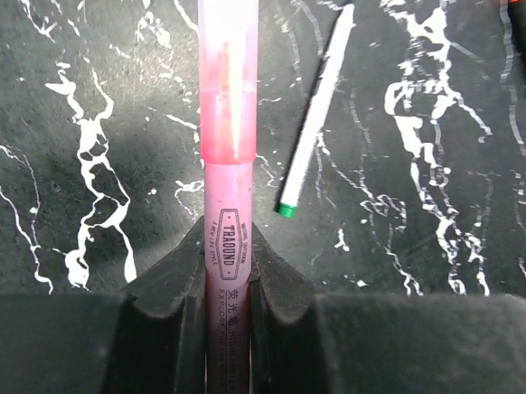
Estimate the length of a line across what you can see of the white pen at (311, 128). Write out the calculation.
Actual span ≈ 13.2 cm
Opposite edges: (284, 215), (352, 0)
Apparent span = √((352 − 284)² + (215 − 0)²) = 225 px
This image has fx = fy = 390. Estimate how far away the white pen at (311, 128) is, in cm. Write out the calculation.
Depth = focal length × actual span / apparent span = 390 × 13.2 / 225 = 22.9 cm
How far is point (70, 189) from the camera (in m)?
0.203
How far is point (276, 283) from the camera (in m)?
0.086
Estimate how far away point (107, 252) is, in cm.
21.2
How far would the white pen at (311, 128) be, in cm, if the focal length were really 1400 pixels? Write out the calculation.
Depth = focal length × actual span / apparent span = 1400 × 13.2 / 225 = 82.1 cm
